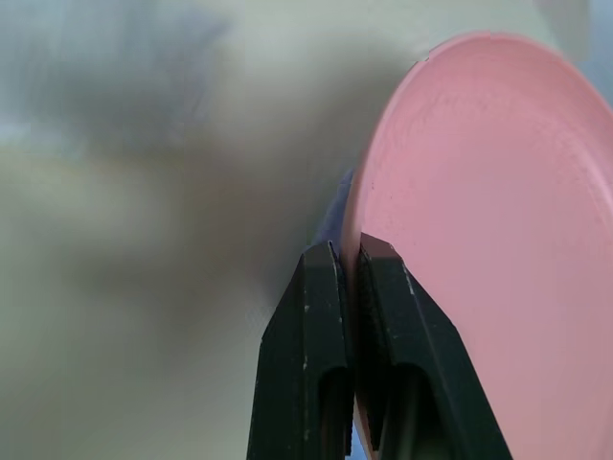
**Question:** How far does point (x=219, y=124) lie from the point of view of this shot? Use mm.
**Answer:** Point (x=219, y=124) has a depth from the camera of 162 millimeters.

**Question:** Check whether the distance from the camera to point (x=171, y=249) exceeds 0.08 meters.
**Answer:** yes

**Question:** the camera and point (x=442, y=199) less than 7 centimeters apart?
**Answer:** no

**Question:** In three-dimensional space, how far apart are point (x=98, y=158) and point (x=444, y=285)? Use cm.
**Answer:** The real-world distance between point (x=98, y=158) and point (x=444, y=285) is approximately 12.8 centimeters.

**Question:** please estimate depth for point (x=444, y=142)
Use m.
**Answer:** Point (x=444, y=142) appears at a camera distance of 0.140 meters.

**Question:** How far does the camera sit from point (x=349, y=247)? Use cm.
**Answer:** Looking through the camera, point (x=349, y=247) is about 8.3 centimeters away.

